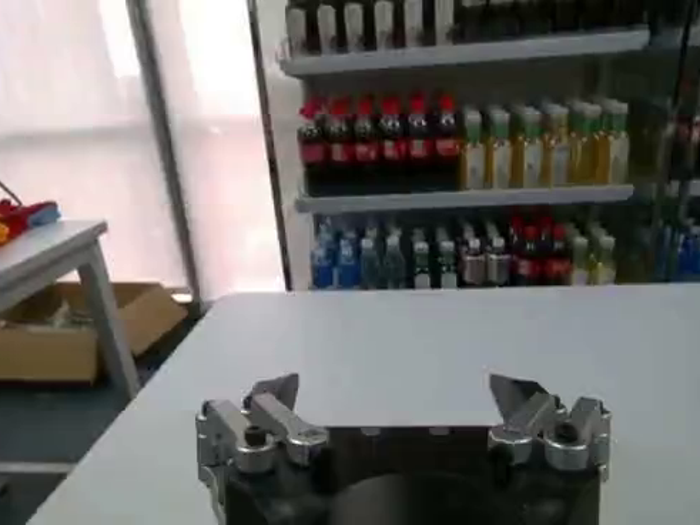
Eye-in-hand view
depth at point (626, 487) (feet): 0.9
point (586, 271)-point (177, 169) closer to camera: point (586, 271)
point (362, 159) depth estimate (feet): 4.1
